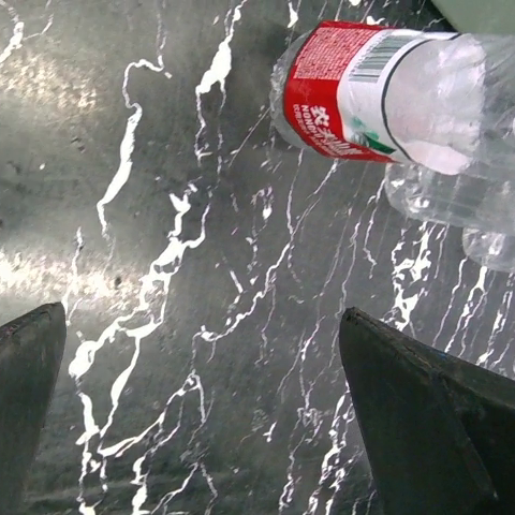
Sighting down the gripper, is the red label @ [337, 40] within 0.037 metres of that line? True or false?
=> false
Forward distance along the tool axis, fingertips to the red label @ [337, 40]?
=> 13.2 centimetres forward.
